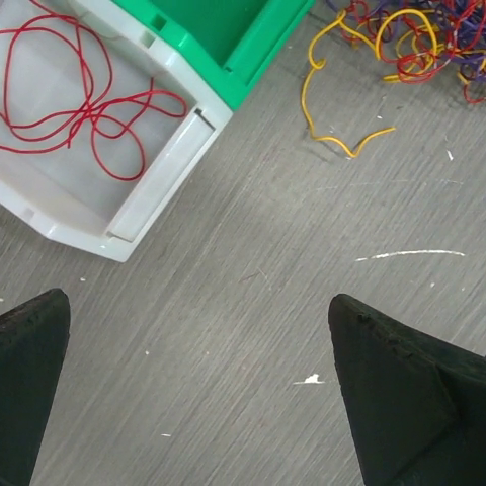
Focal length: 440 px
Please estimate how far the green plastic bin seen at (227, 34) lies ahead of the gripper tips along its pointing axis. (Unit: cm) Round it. About 21 centimeters.
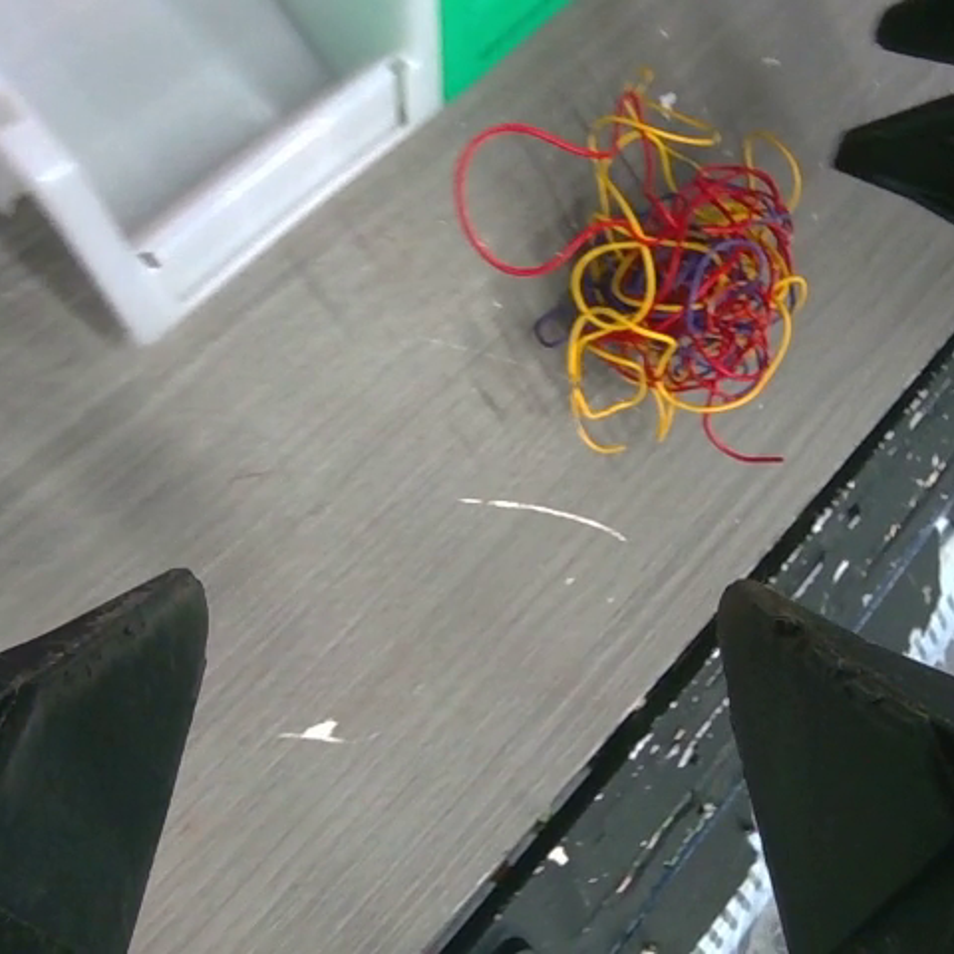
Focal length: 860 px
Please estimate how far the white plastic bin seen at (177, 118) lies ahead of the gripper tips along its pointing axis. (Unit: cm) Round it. About 17 centimeters.
